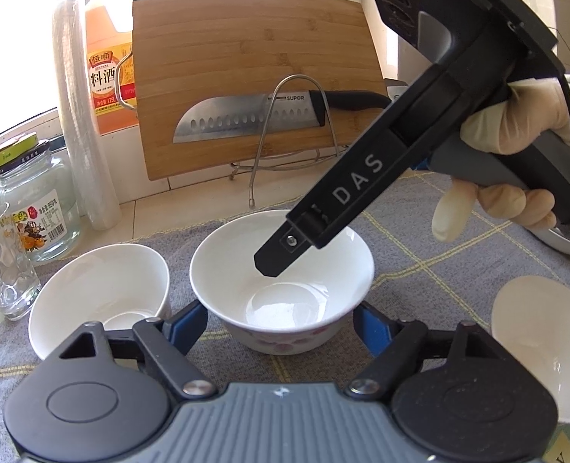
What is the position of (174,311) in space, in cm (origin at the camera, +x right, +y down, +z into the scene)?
(-8.2, 5.9, 19.3)

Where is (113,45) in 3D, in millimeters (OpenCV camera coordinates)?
(-222, -245, 258)

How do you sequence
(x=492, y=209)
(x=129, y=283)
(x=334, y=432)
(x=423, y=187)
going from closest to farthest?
(x=334, y=432)
(x=492, y=209)
(x=129, y=283)
(x=423, y=187)

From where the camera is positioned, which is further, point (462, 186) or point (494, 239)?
point (494, 239)

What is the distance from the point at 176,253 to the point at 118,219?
0.13 metres

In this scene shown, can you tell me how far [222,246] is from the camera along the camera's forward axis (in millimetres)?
178

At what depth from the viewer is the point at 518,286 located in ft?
0.44

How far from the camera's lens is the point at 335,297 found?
17.0cm

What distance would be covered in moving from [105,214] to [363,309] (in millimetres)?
319

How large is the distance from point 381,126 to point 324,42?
0.35m

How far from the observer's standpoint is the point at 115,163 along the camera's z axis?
0.33m

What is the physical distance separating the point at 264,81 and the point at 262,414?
0.34 metres

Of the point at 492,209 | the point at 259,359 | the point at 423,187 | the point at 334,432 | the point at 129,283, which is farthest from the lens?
the point at 423,187

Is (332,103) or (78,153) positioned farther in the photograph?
(332,103)

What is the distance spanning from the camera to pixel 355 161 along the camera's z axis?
0.09 m

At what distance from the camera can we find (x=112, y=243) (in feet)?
0.92

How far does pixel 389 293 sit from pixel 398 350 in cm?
14.2

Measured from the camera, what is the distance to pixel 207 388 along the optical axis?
0.187ft

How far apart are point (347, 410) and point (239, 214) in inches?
11.02

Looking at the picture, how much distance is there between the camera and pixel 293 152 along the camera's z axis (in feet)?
1.11

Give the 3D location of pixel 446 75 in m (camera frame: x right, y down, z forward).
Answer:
(0.055, -0.053, 0.073)

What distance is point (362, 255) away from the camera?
159 mm

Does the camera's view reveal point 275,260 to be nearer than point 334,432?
No
